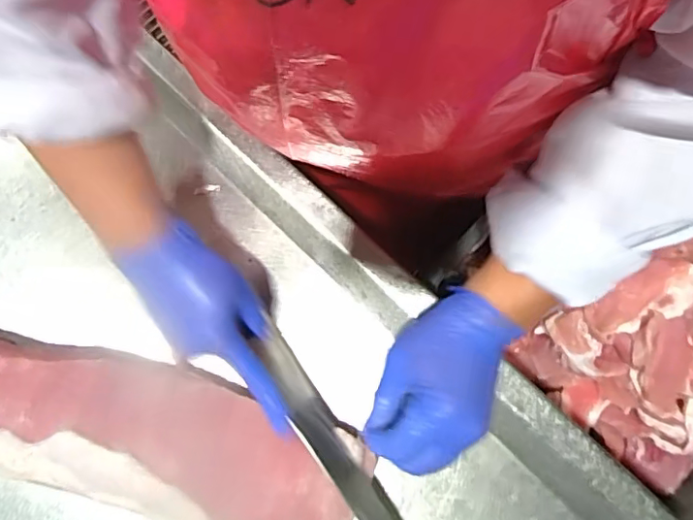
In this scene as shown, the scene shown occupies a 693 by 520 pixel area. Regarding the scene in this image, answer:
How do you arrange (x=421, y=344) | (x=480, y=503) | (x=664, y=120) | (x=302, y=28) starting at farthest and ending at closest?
(x=480, y=503) > (x=421, y=344) > (x=664, y=120) > (x=302, y=28)

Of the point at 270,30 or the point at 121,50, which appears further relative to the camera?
the point at 121,50

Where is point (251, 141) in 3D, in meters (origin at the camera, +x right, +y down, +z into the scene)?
(-0.091, -0.114, 0.499)

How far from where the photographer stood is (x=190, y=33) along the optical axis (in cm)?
29.9

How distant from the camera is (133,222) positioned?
0.386 m

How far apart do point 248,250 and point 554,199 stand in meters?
0.275

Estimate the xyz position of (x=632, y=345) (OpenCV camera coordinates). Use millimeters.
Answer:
(284, 82, 570)

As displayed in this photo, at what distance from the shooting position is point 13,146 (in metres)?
0.518

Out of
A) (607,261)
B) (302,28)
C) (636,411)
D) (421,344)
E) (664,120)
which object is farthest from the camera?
(636,411)

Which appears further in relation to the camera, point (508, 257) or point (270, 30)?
point (508, 257)

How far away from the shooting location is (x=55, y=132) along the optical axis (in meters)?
0.340

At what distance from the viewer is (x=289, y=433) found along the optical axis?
0.432 m

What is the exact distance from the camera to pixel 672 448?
589 mm

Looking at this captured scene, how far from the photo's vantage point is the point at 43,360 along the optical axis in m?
0.443

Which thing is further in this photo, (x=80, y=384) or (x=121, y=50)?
(x=80, y=384)

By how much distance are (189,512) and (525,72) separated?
14.87 inches

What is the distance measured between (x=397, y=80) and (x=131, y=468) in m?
0.343

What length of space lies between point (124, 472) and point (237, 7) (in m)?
0.349

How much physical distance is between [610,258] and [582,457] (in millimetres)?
189

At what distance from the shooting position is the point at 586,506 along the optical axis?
0.463 meters

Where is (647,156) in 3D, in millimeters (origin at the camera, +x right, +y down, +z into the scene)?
(179, -63, 330)

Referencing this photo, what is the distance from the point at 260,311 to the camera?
0.459m

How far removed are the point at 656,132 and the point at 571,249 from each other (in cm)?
8.7
